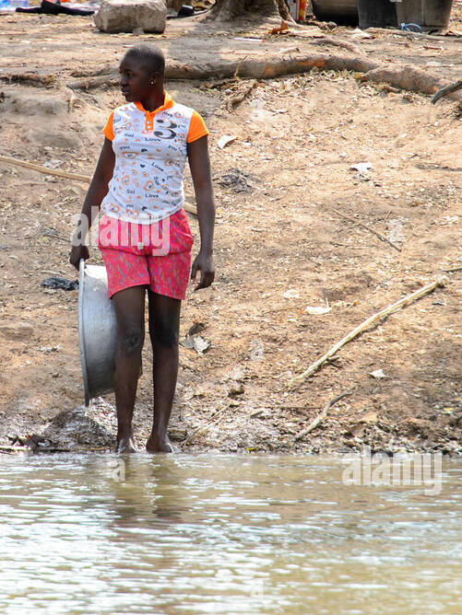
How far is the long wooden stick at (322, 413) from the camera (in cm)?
1010.2
